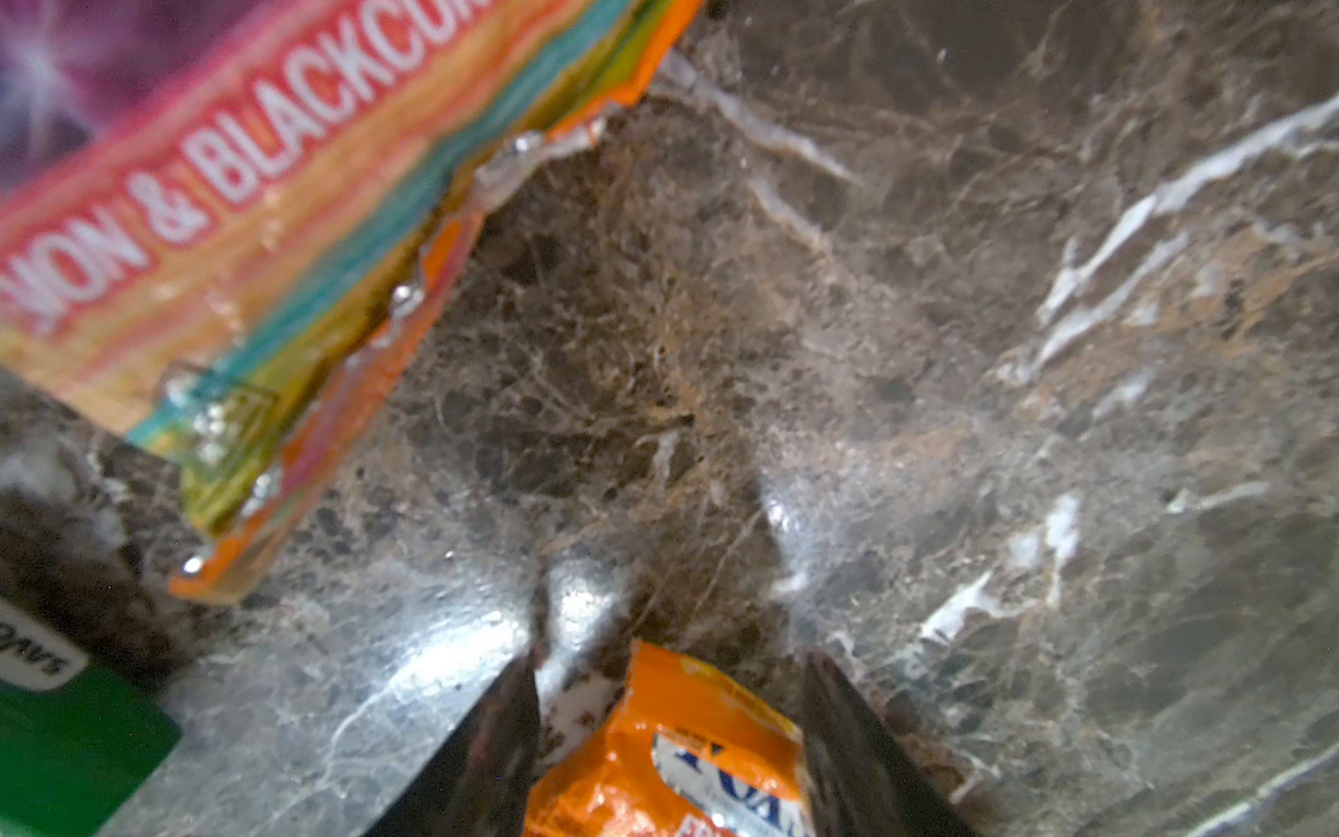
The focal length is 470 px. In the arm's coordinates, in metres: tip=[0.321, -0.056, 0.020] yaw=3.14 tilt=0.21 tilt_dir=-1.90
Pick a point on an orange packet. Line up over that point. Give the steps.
Orange packet: pixel (674, 767)
Where the gripper would land: (663, 681)
Error right in the image ≈ 0.001 m
Error up in the image ≈ -0.008 m
Image right, in the arm's axes = (cos(yaw), sin(yaw)) = (cos(3.14), sin(3.14)) = (-1.000, 0.002)
Image up, in the arm's axes = (-sin(yaw), cos(yaw)) = (-0.002, -1.000)
Move = error right * image right + error up * image up = 0.001 * (-1.000, 0.002) + (-0.008) * (-0.002, -1.000) = (-0.001, 0.008) m
Target = tip + move = (0.321, -0.056) + (-0.001, 0.008) = (0.320, -0.048) m
Length of the move = sqrt((-0.001)^2 + 0.008^2) = 0.008 m
Lined up before the move (within 0.02 m)? 0.008 < 0.02, so yes
